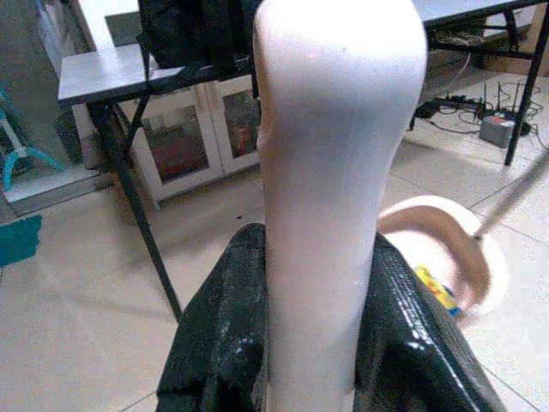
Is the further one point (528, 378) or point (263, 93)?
point (528, 378)

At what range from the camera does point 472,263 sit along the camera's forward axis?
56.4 centimetres

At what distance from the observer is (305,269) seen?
0.212 feet

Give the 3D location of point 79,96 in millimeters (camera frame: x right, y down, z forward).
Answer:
(-374, -209, 649)

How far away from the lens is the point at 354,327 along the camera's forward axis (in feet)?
0.223

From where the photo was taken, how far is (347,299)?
0.065 meters

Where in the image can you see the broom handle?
(516, 194)

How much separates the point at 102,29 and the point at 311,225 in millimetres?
1302

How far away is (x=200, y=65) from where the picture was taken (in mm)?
688

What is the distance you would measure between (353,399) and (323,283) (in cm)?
3.6

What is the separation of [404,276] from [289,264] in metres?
0.021

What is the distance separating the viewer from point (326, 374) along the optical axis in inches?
2.84

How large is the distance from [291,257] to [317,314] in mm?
12

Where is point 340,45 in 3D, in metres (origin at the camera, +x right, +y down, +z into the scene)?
(0.011, -0.027, 0.058)

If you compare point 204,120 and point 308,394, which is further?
point 204,120

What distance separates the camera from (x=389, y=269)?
63 mm

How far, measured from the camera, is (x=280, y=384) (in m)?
0.077
